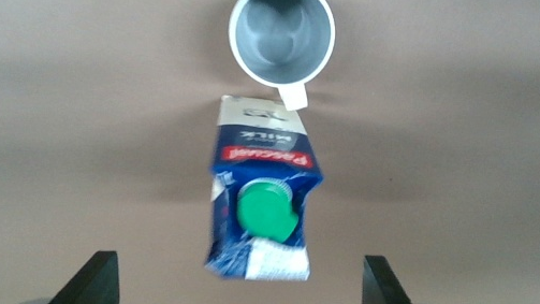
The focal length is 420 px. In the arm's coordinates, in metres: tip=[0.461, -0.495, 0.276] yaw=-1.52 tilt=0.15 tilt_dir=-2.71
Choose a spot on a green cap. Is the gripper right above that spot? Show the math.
Green cap: at (267, 215)
Going straight down, the gripper lands at: (241, 191)
Gap right in the image: about 0.015 m
Gap up in the image: about -0.014 m
Image right, in the arm's axes = (cos(yaw), sin(yaw)) = (cos(-1.52), sin(-1.52)) = (0.051, -0.999)
Image up, in the arm's axes = (-sin(yaw), cos(yaw)) = (0.999, 0.051)
Move = gap right * image right + gap up * image up = 0.015 * (0.051, -0.999) + (-0.014) * (0.999, 0.051) = (-0.013, -0.016) m
Target = tip + move = (0.461, -0.495) + (-0.013, -0.016) = (0.448, -0.511) m
Length of the move = sqrt((-0.013)^2 + (-0.016)^2) = 0.021 m
Lined up (within 0.02 m)? 0.021 >= 0.02, so no
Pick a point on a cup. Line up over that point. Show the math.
Cup: at (281, 27)
Going straight down, the gripper lands at: (241, 191)
Gap right in the image: about 0.042 m
Gap up in the image: about 0.094 m
Image right, in the arm's axes = (cos(yaw), sin(yaw)) = (cos(-1.52), sin(-1.52)) = (0.051, -0.999)
Image up, in the arm's axes = (-sin(yaw), cos(yaw)) = (0.999, 0.051)
Move = gap right * image right + gap up * image up = 0.042 * (0.051, -0.999) + 0.094 * (0.999, 0.051) = (0.096, -0.037) m
Target = tip + move = (0.461, -0.495) + (0.096, -0.037) = (0.557, -0.532) m
Length of the move = sqrt(0.096^2 + (-0.037)^2) = 0.103 m
Lined up to begin with (within 0.02 m)? 0.103 >= 0.02, so no
